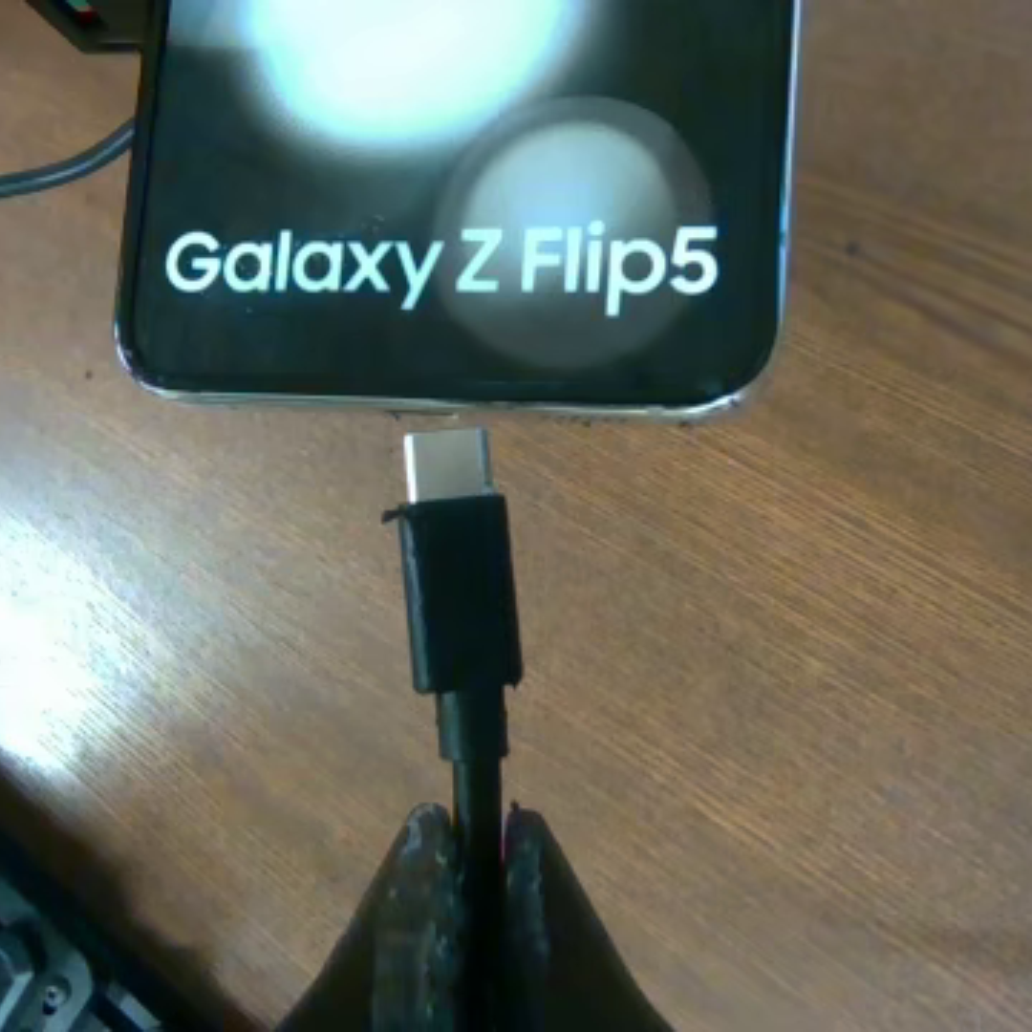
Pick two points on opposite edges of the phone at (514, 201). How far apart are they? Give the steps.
Physical size ≈ 6.9 cm
Edge pixels: (130, 190), (787, 210)
Size in the image = sqrt((787 - 130)^2 + (210 - 190)^2) = 657 px
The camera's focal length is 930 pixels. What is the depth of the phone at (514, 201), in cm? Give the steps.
Distance from the camera = focal length * physical size / size in the image = 930 * 6.9 / 657 = 9.8 cm
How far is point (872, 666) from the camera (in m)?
0.289
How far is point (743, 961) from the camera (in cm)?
27.8
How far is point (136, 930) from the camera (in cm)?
32.8
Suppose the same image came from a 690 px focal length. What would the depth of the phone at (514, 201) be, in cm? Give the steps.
Distance from the camera = focal length * physical size / size in the image = 690 * 6.9 / 657 = 7.2 cm
